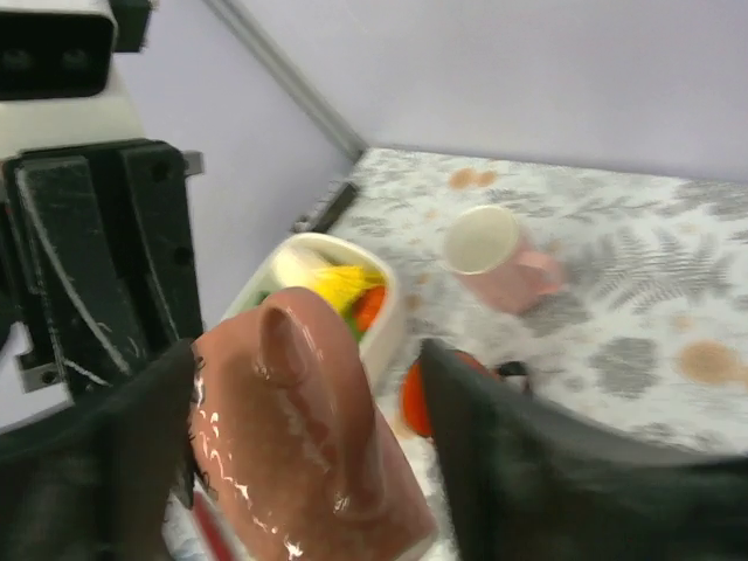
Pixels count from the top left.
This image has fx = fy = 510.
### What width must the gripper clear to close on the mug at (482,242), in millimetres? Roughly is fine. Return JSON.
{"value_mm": 74}

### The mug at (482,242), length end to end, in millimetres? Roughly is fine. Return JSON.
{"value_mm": 121}

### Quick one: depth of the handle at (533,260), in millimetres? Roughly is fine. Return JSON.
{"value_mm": 461}

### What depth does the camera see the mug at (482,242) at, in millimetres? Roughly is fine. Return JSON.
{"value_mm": 526}

